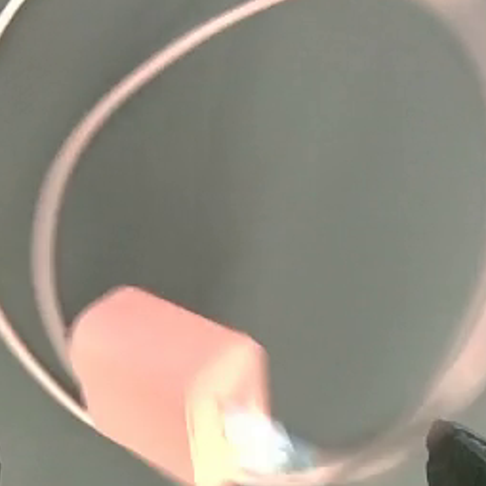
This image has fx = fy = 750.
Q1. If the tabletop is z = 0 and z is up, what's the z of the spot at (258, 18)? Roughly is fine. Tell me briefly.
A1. Relative to the tabletop, the height of the spot at (258, 18) is 0 mm.

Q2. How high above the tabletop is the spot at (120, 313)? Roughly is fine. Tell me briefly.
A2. Relative to the tabletop, the height of the spot at (120, 313) is 19 mm.

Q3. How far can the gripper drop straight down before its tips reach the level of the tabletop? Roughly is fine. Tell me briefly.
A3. To bring its tips level with the tabletop, the hand must descend 80 mm.

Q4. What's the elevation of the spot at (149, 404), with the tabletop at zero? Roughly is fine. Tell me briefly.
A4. Measured up from the tabletop, the spot at (149, 404) is at 34 mm.

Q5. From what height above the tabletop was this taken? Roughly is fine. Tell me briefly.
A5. The lens's height over the tabletop is 227 mm.

